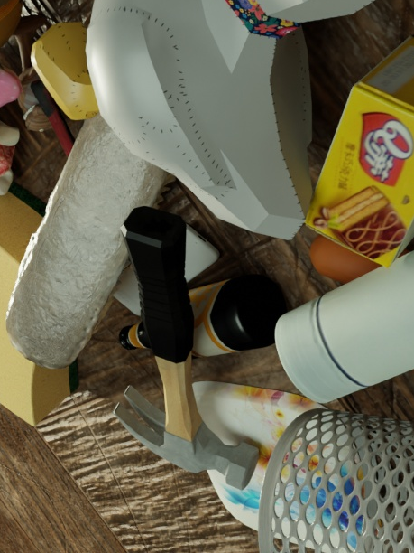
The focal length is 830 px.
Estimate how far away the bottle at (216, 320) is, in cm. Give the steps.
Edges: (118, 338), (286, 304)
Real size across the line of sight ≈ 15.0 cm
Apparent size = sqrt((286 - 118)^2 + (338 - 304)^2) = 171 px
Depth = focal length * real size / apparent size = 830 * 15.0 / 171 = 72.8 cm
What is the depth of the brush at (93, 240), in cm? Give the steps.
Edges: (127, 148), (26, 358)
Real size across the line of sight ≈ 19.4 cm
Apparent size = sqrt((127 - 26)^2 + (358 - 148)^2) = 233 px
Depth = focal length * real size / apparent size = 830 * 19.4 / 233 = 69.1 cm
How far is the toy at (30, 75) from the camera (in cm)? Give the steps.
Edges: (30, 14), (34, 131)
Real size across the line of sight ≈ 10.1 cm
Apparent size = sqrt((34 - 30)^2 + (131 - 14)^2) = 117 px
Depth = focal length * real size / apparent size = 830 * 10.1 / 117 = 71.6 cm
